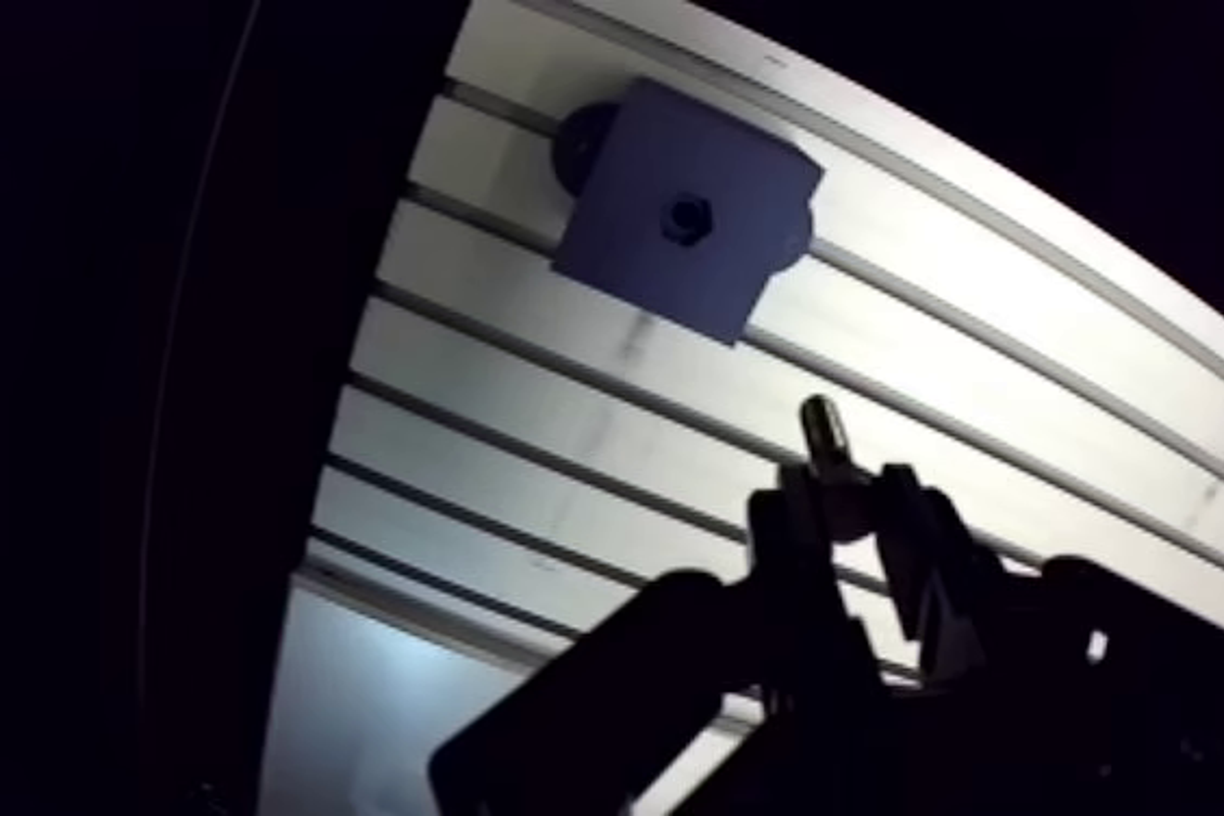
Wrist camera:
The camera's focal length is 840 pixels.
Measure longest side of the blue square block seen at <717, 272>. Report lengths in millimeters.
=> around 115 mm
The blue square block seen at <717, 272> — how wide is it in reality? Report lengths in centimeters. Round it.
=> around 8 cm
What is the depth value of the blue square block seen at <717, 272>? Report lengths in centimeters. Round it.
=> around 30 cm
